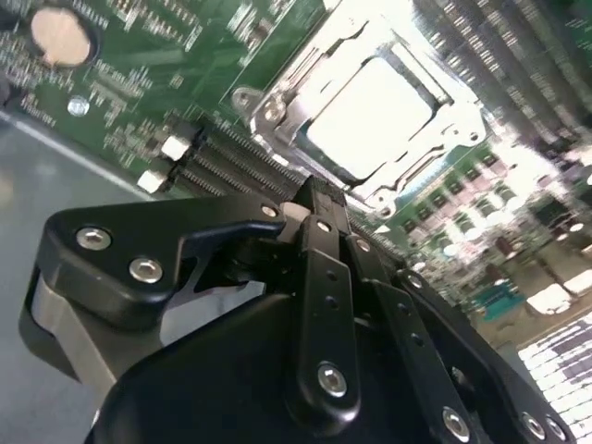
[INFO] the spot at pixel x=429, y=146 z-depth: 17.2 centimeters
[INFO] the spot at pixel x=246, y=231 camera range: 10.6 centimeters
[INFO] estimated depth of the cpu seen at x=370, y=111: 15.8 centimeters
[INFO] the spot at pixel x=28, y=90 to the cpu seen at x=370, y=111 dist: 14.4 centimeters
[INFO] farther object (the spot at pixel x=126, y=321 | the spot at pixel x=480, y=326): The spot at pixel x=480, y=326
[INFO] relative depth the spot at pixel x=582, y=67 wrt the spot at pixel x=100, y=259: 8.8 centimeters
